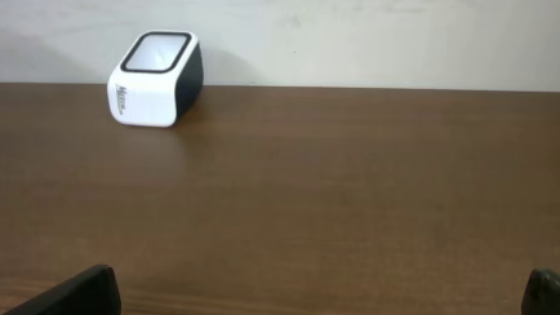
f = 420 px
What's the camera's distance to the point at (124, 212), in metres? roughly 0.404 m
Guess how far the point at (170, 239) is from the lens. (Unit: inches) roughly 14.5 in
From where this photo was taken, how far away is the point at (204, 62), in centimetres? roughly 64.1 cm
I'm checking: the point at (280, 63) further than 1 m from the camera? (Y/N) N
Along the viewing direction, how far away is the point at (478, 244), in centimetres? roughly 33.3 cm
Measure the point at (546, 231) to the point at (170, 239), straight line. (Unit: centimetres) roughly 32.0 cm
